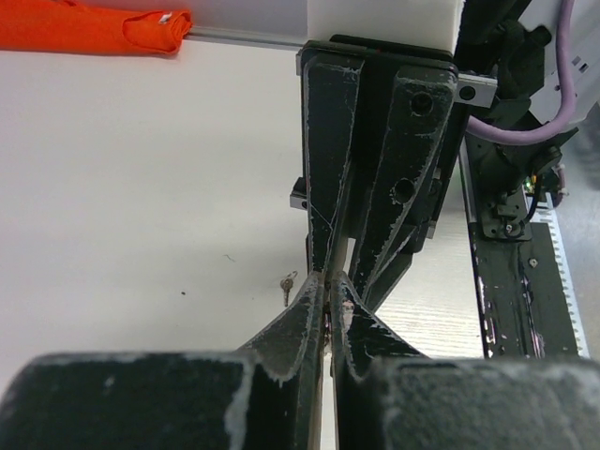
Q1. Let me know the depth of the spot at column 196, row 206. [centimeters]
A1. 53 cm

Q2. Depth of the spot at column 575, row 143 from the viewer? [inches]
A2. 24 in

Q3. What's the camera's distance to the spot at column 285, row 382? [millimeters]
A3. 42 mm

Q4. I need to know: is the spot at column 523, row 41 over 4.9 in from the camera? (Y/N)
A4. Y

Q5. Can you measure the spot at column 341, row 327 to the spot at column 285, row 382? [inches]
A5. 2 in

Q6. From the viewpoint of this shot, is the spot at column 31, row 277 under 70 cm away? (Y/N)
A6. Y

